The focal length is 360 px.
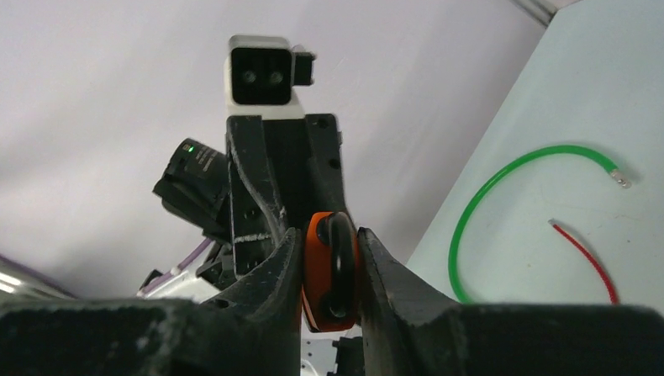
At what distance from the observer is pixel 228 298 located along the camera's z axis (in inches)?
3.07

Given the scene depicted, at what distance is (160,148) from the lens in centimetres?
72.4

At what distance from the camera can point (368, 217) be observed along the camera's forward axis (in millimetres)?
820

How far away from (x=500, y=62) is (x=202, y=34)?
638 mm

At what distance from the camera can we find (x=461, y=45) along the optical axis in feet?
2.585

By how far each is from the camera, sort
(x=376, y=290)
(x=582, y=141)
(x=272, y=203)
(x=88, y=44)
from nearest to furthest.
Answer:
(x=376, y=290) → (x=272, y=203) → (x=582, y=141) → (x=88, y=44)

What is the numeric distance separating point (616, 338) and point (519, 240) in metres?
0.552

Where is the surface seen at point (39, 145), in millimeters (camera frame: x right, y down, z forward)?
(-559, -80, 690)

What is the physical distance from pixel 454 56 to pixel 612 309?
0.847 meters

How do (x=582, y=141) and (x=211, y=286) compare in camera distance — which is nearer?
(x=211, y=286)

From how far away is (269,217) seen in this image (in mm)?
175

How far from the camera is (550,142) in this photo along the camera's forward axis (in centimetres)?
56.8

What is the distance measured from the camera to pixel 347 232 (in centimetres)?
12.2

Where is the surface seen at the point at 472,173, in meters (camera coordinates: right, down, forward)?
(0.282, -0.028, 0.721)

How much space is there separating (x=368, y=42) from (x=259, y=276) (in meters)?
0.745

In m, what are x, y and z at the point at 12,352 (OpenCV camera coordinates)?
(-0.028, 0.015, 0.032)

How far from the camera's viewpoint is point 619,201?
1.358 feet

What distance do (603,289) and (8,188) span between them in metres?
0.972

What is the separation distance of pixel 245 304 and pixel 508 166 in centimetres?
63.6

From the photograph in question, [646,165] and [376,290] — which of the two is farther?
[646,165]

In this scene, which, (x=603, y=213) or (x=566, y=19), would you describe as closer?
(x=603, y=213)

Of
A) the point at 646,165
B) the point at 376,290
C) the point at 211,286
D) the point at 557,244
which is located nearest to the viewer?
the point at 376,290

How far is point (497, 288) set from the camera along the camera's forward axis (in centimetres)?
51.4
